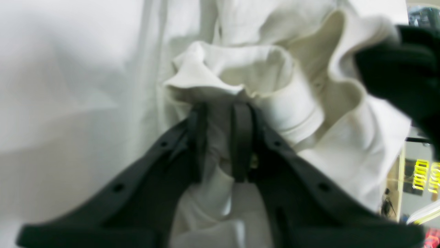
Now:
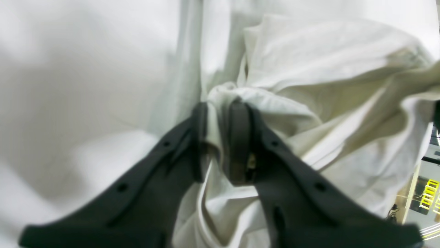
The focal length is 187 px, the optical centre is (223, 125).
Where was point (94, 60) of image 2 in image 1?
[25, 52]
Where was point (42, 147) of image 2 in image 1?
out of view
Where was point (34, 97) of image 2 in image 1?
out of view
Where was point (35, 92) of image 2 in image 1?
out of view
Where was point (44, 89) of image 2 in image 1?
out of view
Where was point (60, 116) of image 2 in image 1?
out of view
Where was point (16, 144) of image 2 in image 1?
out of view
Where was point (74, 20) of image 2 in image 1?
out of view
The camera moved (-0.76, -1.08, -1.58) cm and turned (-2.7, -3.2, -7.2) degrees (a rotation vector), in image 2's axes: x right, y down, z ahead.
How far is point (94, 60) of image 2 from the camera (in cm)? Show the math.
Match in image 1: (25, 52)
Lens distortion: too large to triangulate
Estimated depth ≈ 9.5 cm
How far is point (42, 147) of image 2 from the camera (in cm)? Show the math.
Match in image 1: out of view, so can't triangulate
Estimated depth ≈ 9.2 cm
